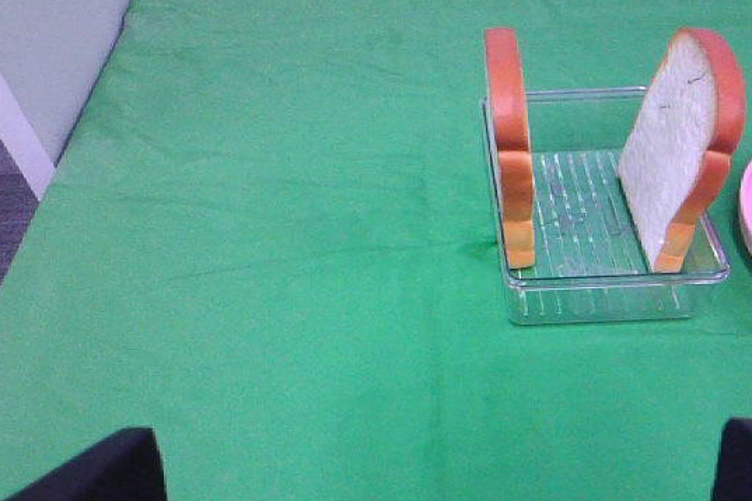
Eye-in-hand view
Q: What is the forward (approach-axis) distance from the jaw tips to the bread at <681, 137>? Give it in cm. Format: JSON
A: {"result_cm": 33.0}
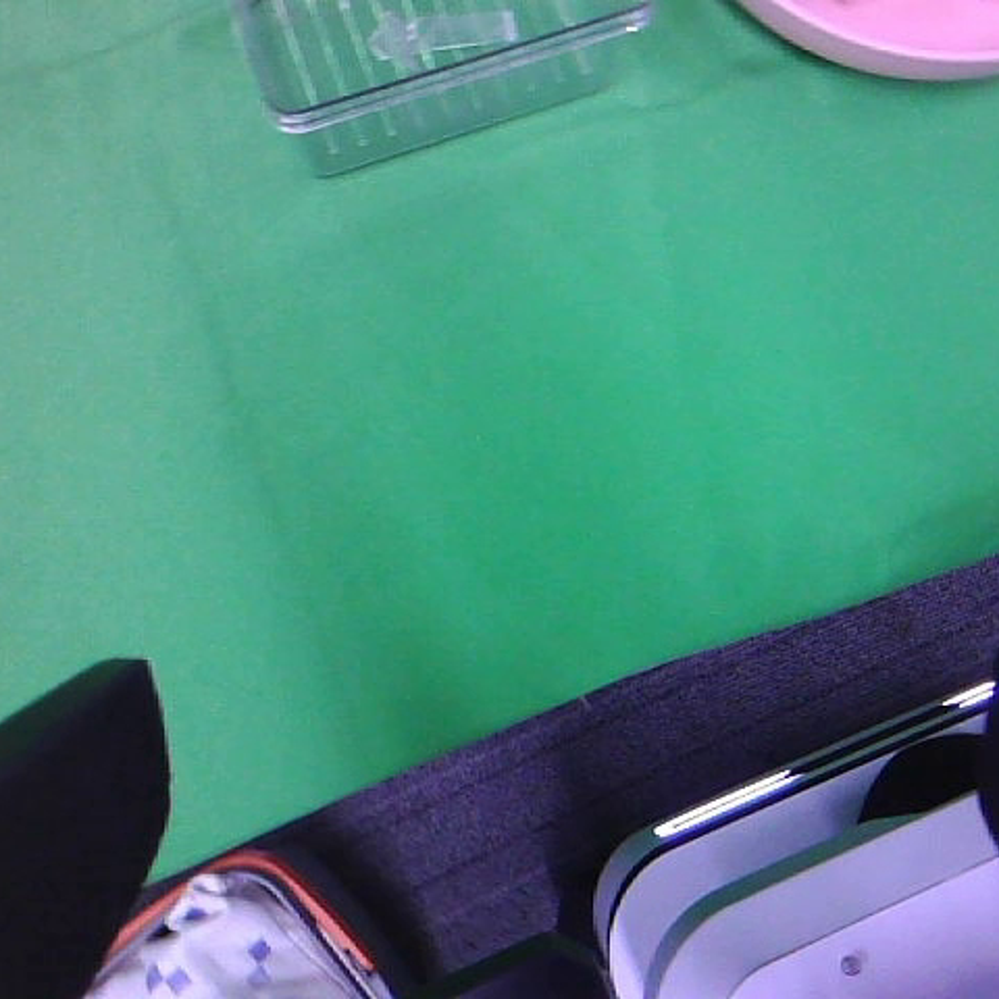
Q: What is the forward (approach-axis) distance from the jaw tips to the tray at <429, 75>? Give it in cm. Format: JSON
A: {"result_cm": 26.0}
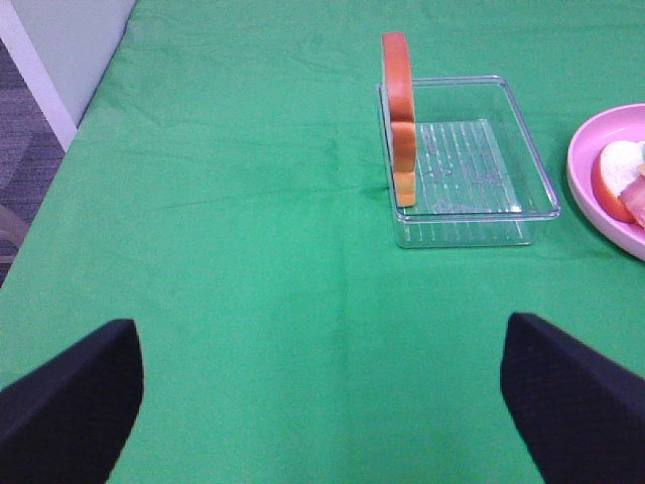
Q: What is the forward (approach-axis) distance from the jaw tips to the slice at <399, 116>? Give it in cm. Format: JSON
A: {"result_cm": 29.9}
